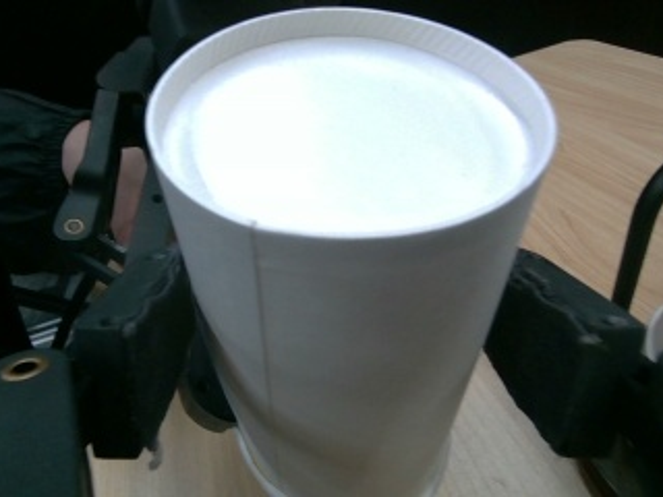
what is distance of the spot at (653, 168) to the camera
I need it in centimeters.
34.9

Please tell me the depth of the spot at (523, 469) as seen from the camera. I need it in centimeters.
20.2

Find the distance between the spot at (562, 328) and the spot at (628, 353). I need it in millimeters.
9

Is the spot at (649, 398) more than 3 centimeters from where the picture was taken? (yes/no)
yes

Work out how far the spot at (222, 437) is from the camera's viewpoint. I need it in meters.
0.234

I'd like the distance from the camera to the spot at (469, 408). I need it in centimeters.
22.7

